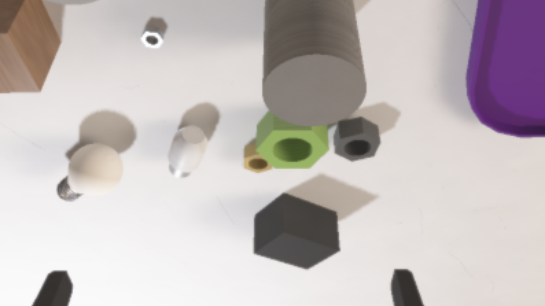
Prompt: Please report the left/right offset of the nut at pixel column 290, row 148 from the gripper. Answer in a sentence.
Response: Centering the tool tip on the nut at pixel column 290, row 148 calls for a sideways translation of 0.9 inches right.

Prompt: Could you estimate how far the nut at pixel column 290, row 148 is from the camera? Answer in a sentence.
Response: From the lens, the nut at pixel column 290, row 148 is about 12.6 inches away.

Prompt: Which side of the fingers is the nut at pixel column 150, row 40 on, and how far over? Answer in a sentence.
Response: Seen from the wrist camera, the nut at pixel column 150, row 40 is offset from the fingertips by 2.1 inches left.

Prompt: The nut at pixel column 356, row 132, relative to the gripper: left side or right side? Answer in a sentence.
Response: For alignment with the nut at pixel column 356, row 132, the direction of travel is right.

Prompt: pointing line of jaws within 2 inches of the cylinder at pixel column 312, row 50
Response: Yes

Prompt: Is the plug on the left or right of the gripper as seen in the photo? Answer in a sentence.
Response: In this image, the plug sits on the gripper's left.

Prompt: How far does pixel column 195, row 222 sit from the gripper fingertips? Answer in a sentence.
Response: From the fingertips, the distance to pixel column 195, row 222 comes to 11.7 inches.

